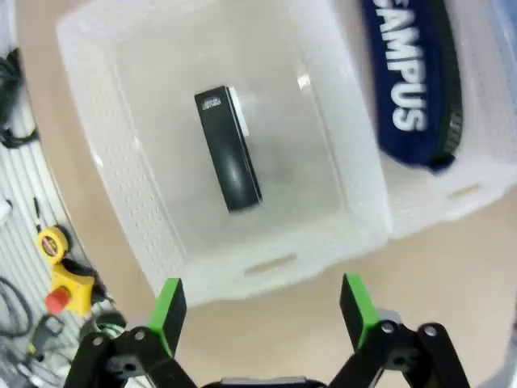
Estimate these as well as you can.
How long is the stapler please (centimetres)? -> 10.8
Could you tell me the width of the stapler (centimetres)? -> 3.2
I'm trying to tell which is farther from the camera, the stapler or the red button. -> red button
